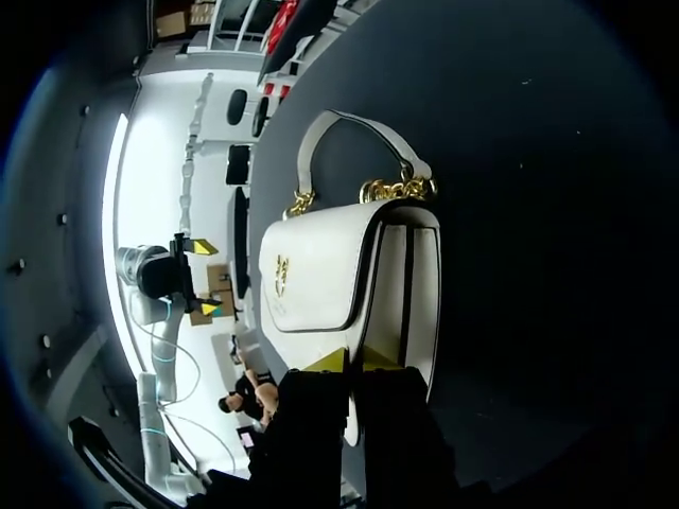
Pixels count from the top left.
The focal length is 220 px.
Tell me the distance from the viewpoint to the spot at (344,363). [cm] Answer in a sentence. The spot at (344,363) lies at roughly 9.4 centimetres from the camera.
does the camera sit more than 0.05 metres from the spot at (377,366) yes
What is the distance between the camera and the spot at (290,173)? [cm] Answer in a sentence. The spot at (290,173) is at a depth of 31.4 centimetres.
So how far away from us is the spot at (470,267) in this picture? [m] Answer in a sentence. Relative to the camera, the spot at (470,267) sits at a depth of 0.100 metres.
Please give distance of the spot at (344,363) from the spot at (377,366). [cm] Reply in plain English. Straight-line distance, the spot at (344,363) to the spot at (377,366): 1.5 centimetres.
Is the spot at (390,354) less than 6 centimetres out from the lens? no
